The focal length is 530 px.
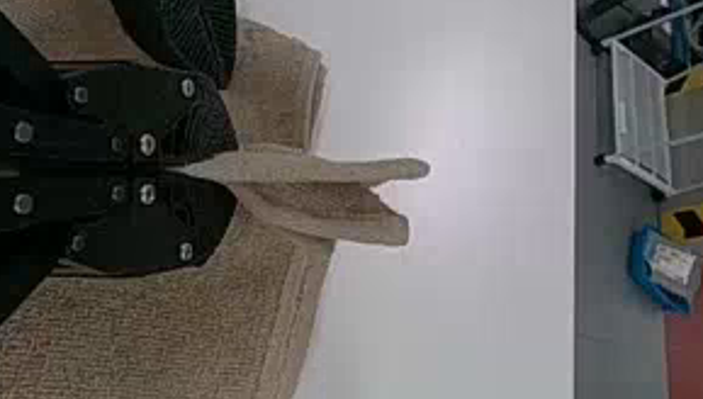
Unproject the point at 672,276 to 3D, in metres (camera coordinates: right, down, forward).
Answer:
(1.151, 0.279, 1.782)

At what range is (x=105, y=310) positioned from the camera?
252 mm

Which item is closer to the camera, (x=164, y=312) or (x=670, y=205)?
(x=164, y=312)

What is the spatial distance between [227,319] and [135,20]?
15.8 cm

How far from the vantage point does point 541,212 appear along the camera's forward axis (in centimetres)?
42.8

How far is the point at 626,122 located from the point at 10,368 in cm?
209.3

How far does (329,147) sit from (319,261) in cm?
8.1

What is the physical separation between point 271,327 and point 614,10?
2448 millimetres

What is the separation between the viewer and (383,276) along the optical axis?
1.113ft

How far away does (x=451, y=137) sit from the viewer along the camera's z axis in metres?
0.40

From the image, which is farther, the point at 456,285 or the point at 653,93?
the point at 653,93

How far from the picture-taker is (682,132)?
79.42 inches

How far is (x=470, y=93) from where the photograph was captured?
41.7 cm

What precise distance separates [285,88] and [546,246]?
0.804 feet

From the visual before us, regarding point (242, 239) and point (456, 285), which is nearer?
point (242, 239)

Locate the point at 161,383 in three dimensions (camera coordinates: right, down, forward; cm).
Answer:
(-8.5, 8.3, 25.6)

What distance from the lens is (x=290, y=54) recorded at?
33.1 centimetres

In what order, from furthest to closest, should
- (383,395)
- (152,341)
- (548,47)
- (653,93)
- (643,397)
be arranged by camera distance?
(653,93) → (643,397) → (548,47) → (383,395) → (152,341)

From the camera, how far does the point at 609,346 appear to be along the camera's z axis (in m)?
1.71

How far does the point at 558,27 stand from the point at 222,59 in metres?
0.35

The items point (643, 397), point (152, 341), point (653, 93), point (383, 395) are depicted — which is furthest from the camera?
point (653, 93)

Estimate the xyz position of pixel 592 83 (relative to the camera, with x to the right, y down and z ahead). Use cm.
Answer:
(96.7, -46.3, 199.6)

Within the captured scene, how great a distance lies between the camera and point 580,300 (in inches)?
65.90
